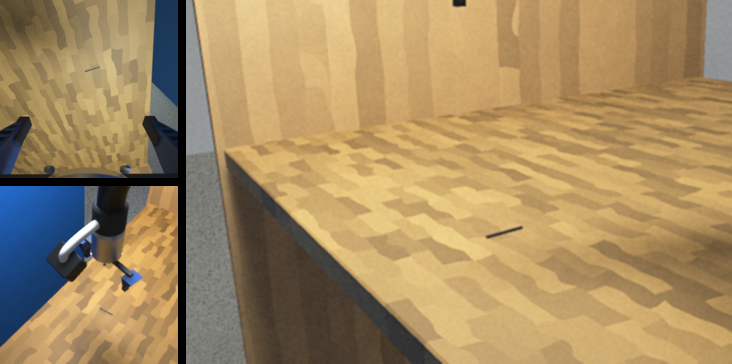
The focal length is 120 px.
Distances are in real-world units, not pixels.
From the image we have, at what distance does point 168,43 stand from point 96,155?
821 mm

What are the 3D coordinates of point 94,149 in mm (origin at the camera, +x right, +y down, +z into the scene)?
(21, 254, 489)

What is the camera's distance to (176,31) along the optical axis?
27.63 inches

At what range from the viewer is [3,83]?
12.63 inches

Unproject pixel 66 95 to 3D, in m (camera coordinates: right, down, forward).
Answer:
(-0.068, 0.021, 0.345)

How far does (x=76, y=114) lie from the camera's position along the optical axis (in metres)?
0.385

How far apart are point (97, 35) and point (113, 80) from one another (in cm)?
12.1

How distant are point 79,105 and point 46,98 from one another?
103 mm

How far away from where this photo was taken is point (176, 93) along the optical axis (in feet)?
2.705

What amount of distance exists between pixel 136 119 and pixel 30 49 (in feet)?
1.250

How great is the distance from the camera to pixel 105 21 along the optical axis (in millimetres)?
248

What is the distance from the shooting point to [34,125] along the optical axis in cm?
40.8

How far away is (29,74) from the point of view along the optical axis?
30.8 cm

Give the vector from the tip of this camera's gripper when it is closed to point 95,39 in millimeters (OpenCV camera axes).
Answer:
(16, -141, 161)

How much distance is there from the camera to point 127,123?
409 millimetres

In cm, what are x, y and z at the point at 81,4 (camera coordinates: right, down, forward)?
(-1.5, -16.8, 23.2)

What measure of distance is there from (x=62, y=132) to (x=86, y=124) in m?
0.095

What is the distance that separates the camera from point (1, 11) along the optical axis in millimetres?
236

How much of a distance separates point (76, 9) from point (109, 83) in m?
0.190
